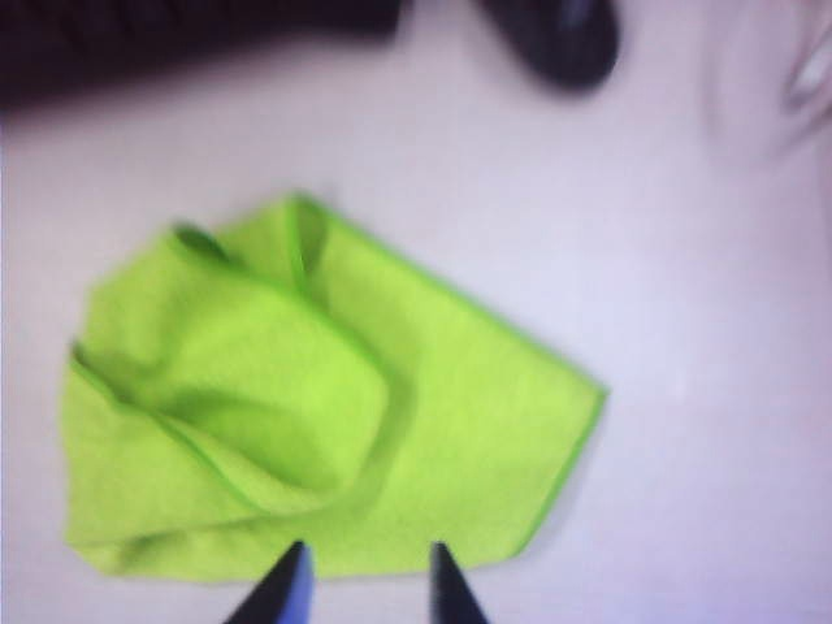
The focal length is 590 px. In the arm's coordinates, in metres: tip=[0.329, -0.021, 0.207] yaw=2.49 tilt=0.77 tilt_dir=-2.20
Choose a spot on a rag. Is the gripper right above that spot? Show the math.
Rag: at (313, 404)
Where the gripper would land: (409, 502)
Gap right in the image: about -0.043 m
Gap up in the image: about 0.041 m
Image right, in the arm's axes = (cos(yaw), sin(yaw)) = (cos(2.49), sin(2.49)) = (-0.795, 0.606)
Image up, in the arm's axes = (-sin(yaw), cos(yaw)) = (-0.606, -0.795)
Move = gap right * image right + gap up * image up = -0.043 * (-0.795, 0.606) + 0.041 * (-0.606, -0.795) = (0.009, -0.059) m
New position = tip + move = (0.329, -0.021) + (0.009, -0.059) = (0.338, -0.080) m
Length of the move = sqrt(0.009^2 + (-0.059)^2) = 0.060 m
Lined up (within 0.02 m)? 0.060 >= 0.02, so no
